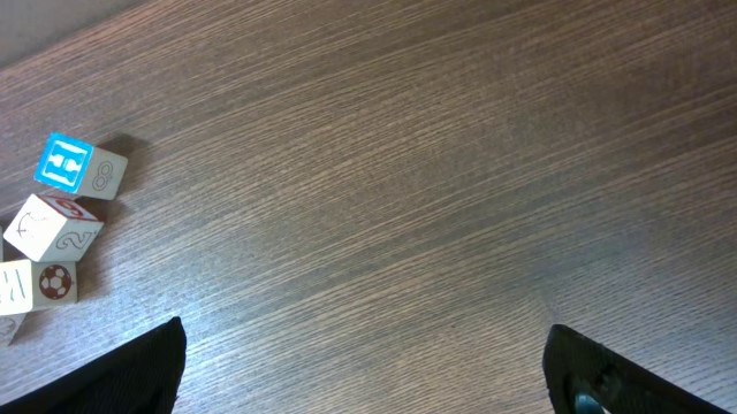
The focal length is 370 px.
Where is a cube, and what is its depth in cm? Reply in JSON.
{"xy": [81, 168], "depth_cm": 21.6}
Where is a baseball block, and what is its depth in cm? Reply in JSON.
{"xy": [37, 283], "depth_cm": 21.2}
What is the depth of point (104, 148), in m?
0.248
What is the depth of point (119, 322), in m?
0.234
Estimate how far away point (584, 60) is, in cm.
22.9
